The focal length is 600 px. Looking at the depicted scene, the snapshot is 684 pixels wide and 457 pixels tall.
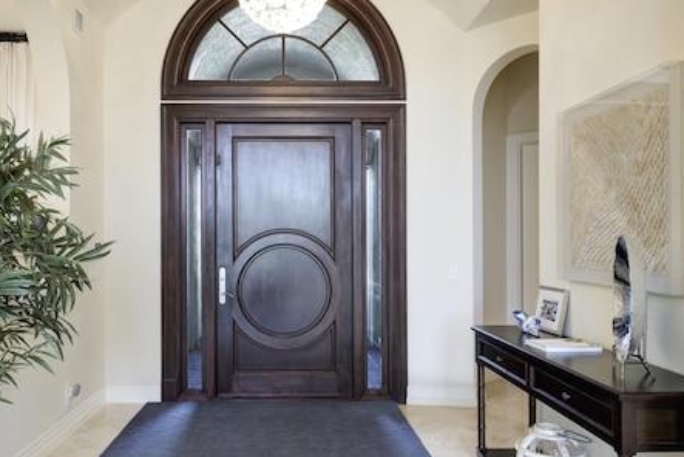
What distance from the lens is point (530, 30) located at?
4393 millimetres

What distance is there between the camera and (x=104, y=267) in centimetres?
453

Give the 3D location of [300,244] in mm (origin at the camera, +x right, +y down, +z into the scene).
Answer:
(-331, 129, 4749)

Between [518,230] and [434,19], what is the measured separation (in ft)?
7.02

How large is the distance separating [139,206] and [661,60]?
361cm

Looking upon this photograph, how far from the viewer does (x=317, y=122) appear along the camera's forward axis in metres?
4.76

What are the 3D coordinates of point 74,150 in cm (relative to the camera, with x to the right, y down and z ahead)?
(-178, -52, 395)

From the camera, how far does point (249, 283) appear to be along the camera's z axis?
15.5ft

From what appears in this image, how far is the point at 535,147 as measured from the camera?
18.8 feet

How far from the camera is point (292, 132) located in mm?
4753

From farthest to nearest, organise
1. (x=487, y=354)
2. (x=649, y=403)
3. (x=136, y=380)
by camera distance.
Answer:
(x=136, y=380), (x=487, y=354), (x=649, y=403)

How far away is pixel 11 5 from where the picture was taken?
4.69 m

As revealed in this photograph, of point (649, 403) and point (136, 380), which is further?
point (136, 380)

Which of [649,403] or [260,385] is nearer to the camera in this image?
[649,403]

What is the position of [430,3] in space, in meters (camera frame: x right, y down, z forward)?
(0.67, -1.72, 4.75)

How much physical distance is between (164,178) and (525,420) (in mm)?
3186

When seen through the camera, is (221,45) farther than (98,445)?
Yes

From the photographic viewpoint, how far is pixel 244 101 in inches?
184

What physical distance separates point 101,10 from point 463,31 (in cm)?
271

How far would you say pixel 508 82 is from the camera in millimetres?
5757

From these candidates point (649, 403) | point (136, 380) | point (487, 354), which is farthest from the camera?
point (136, 380)

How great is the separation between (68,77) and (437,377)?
11.1 ft

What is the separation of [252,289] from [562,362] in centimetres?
283
